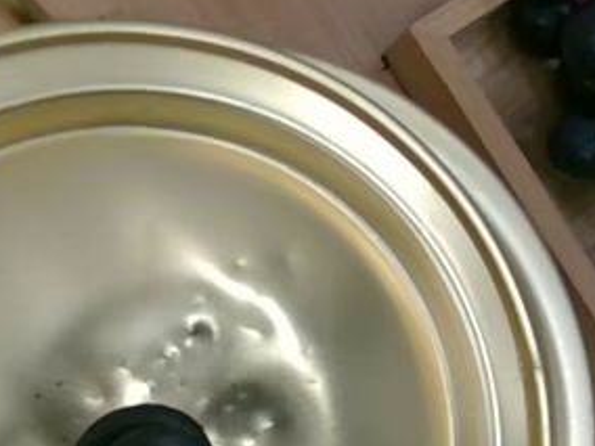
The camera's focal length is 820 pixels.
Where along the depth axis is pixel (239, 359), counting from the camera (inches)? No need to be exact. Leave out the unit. 6
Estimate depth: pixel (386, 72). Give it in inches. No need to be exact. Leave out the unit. 10
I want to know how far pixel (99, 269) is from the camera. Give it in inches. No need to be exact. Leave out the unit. 6
